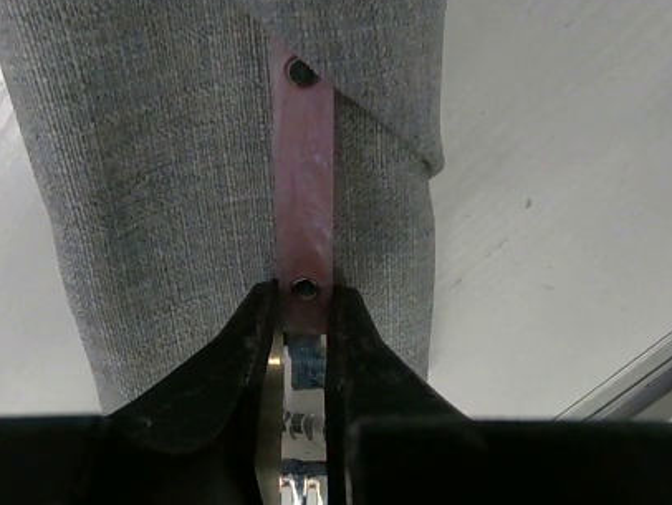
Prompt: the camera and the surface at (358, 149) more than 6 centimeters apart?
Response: Yes

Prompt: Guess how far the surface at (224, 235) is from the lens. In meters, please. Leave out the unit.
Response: 0.142

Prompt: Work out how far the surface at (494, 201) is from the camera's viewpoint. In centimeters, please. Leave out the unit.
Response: 16.9

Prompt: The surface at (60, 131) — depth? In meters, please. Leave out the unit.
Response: 0.120

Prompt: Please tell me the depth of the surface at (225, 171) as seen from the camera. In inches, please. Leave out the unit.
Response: 5.2

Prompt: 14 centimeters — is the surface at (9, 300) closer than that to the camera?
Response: No

